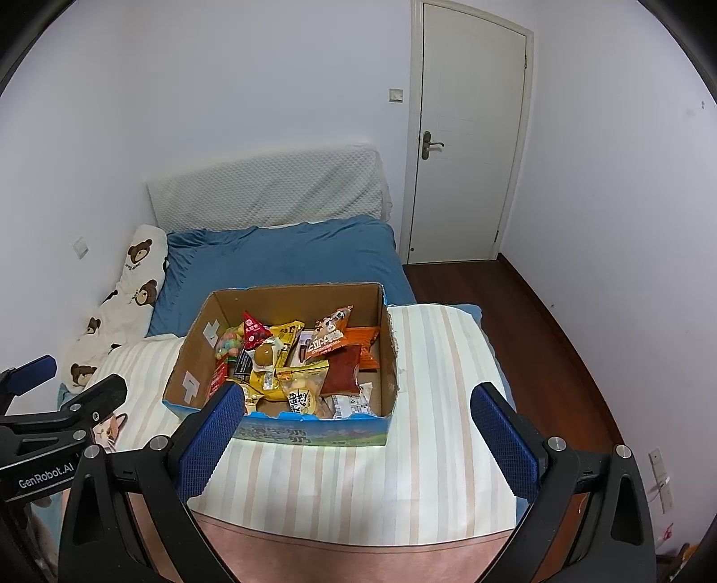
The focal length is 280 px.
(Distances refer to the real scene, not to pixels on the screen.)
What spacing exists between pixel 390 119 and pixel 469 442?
177.2cm

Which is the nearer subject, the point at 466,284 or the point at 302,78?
the point at 302,78

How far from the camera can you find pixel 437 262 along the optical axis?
7.731 feet

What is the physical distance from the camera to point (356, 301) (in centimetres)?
55.3

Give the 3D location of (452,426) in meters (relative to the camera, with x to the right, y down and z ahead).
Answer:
(0.161, 0.209, 0.419)

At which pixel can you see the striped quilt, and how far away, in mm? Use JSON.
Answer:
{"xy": [430, 368], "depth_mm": 508}

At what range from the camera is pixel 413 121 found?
1520 mm

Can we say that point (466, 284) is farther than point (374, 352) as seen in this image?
Yes

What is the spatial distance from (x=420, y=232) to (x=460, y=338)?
1.732 metres

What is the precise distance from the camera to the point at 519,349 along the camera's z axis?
1649 millimetres

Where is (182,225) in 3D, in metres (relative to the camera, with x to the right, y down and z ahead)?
(-1.271, -0.568, 1.644)

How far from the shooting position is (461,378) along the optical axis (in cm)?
48.3

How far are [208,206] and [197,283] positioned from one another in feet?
2.070

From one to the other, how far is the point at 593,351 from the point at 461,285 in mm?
1181

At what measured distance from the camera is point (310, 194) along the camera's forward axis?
168.0 centimetres

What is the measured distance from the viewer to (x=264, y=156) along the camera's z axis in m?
1.485

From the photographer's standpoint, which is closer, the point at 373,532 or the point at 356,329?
the point at 373,532

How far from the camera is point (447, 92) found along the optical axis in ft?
4.521
